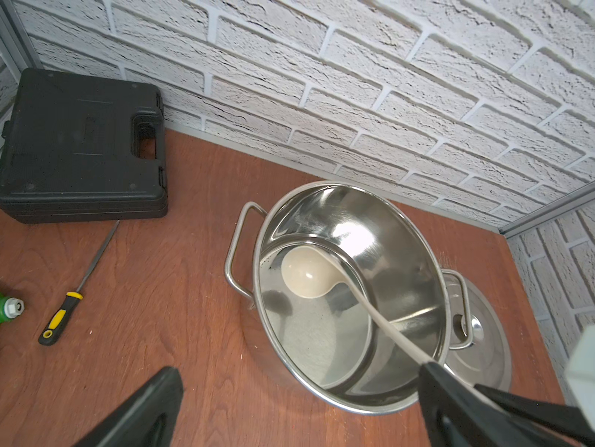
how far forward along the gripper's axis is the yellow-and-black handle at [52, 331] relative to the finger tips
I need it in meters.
approximately 0.159 meters
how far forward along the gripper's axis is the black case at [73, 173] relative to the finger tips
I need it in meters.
approximately 0.275 meters
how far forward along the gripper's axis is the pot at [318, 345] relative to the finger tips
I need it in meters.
approximately 0.223 meters
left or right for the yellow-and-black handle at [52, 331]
left
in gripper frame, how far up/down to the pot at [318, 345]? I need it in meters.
0.254 meters down
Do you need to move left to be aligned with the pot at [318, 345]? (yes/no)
no
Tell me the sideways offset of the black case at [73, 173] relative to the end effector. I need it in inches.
12.3 inches left
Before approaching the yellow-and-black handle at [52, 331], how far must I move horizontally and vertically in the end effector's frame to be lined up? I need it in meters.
0.305 meters left and 0.153 meters down
